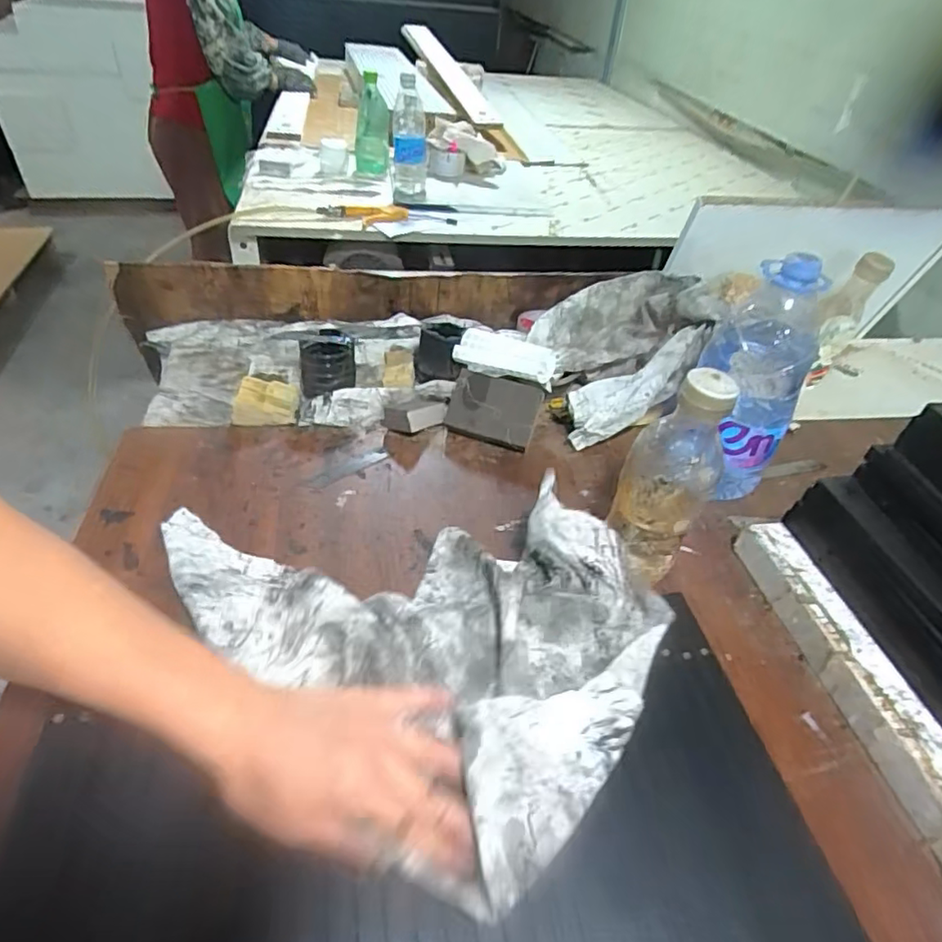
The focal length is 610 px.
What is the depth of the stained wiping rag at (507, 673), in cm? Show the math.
Endpoints: (178, 508), (517, 902)
True span ~ 41.1 cm
Span in the image = sqrt((517 - 178)**2 + (902 - 508)**2) = 520 px
Depth = focal length * true span / span in the image = 610 * 41.1 / 520 = 48.2 cm
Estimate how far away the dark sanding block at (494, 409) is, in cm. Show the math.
Endpoints: (450, 395), (536, 420)
True span ~ 10.0 cm
Span in the image = sqrt((536 - 450)**2 + (420 - 395)**2) = 90 px
Depth = focal length * true span / span in the image = 610 * 10.0 / 90 = 67.8 cm
